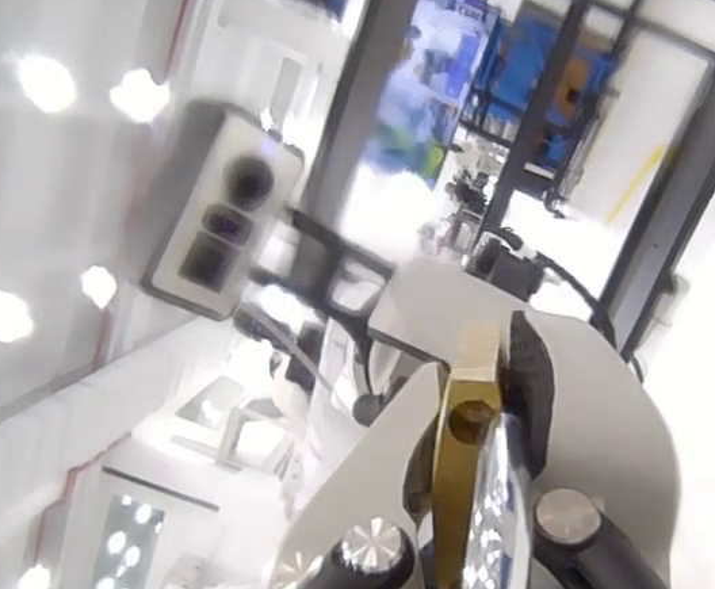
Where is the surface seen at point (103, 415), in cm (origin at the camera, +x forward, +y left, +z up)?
(566.6, 202.8, -98.4)

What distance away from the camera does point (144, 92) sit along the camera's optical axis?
5.42 metres

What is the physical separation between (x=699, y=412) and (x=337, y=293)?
0.953ft

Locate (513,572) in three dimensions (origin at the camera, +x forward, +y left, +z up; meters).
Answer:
(0.079, -0.020, -0.036)

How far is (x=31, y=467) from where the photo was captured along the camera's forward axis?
203.60 inches

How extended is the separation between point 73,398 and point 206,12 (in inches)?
118.79

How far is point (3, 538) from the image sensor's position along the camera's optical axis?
5.02 m

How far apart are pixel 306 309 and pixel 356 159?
1.07 meters

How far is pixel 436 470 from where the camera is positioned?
0.11 meters

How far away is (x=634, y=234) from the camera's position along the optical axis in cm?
155.5

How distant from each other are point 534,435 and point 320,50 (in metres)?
5.31

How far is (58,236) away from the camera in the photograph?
5133 millimetres

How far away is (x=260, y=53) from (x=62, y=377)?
2.98 m

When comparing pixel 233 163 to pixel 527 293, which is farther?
pixel 233 163

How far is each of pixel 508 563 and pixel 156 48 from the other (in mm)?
5821

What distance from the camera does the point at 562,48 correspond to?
1.38 metres

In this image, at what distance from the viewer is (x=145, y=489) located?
568.8cm

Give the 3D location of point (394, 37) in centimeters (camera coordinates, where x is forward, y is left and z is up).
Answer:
(125.7, -7.1, 46.5)

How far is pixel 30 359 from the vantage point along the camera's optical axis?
5.24 meters
